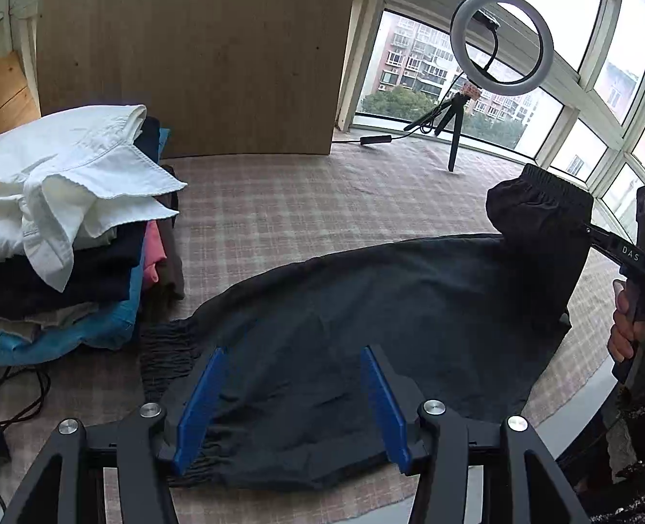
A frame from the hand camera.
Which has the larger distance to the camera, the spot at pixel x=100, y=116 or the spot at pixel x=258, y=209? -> spot at pixel x=258, y=209
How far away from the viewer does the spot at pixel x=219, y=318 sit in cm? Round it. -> 24
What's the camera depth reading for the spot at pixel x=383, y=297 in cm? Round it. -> 32
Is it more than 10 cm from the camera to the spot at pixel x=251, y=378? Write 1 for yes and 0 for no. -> 1
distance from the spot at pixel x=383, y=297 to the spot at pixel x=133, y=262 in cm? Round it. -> 25
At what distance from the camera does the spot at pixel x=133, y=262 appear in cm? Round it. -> 17
